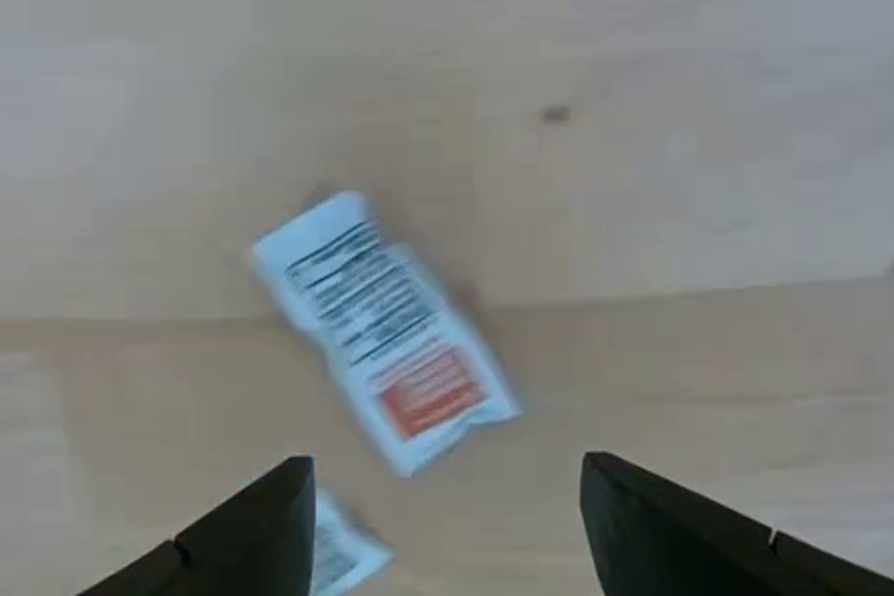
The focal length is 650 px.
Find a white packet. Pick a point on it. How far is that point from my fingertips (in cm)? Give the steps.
Where the fingertips would meet: at (444, 476), depth: about 11.0 cm
White packet: at (384, 330), depth: about 13.2 cm
Ahead = object depth - fingertip depth = 13.2 - 11.0 = 2.2 cm
Right of the fingertips: about -1.0 cm
Down from the fingertips: about -2.6 cm
Straight-line distance = sqrt(ahead^2 + right^2 + down^2) = sqrt(2.2^2 + (-1.0)^2 + (-2.6)^2) = 3.5 cm
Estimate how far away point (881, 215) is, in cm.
12.9
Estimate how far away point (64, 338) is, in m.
0.13
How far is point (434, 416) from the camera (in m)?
0.14
